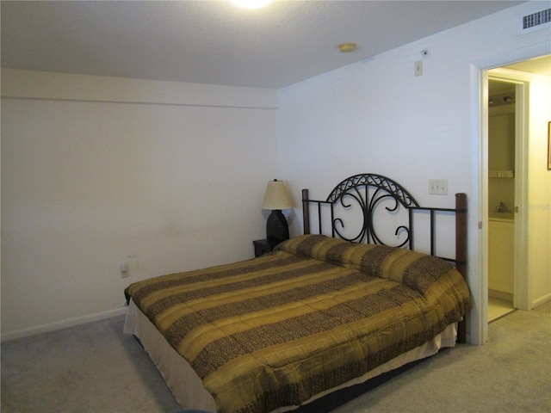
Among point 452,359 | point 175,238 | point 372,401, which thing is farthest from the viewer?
point 175,238

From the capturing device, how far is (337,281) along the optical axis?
268cm

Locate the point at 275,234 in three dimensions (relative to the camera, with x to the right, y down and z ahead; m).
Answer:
(0.00, 0.30, 4.02)

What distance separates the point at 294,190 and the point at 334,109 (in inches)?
40.5

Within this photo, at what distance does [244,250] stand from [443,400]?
2.58 metres

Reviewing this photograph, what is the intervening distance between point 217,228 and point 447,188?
7.60 feet

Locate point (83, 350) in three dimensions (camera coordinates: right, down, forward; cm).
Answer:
(-145, 109, 288)

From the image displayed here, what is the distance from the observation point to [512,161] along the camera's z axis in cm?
354

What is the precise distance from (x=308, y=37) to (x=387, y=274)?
1720 millimetres

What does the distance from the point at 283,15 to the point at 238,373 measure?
6.33 ft

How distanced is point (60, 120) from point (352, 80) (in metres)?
2.54

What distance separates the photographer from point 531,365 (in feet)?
7.89

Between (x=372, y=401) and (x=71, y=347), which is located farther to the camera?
(x=71, y=347)

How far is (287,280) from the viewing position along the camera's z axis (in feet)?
9.09

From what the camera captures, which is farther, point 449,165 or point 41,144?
point 41,144

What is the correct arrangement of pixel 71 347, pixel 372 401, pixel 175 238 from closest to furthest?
1. pixel 372 401
2. pixel 71 347
3. pixel 175 238

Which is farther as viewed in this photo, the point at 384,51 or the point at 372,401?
the point at 384,51

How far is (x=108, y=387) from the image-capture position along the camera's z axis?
93.6 inches

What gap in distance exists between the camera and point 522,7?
2201mm

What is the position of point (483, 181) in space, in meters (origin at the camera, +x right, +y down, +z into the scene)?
(1.37, -0.16, 2.51)

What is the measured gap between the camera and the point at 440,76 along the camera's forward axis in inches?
106

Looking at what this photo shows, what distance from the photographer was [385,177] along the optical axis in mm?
3105

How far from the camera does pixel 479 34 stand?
7.97 ft
